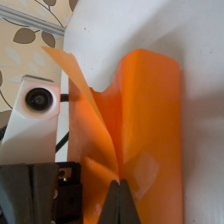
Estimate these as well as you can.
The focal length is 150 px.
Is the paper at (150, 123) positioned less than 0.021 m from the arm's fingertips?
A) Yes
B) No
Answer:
B
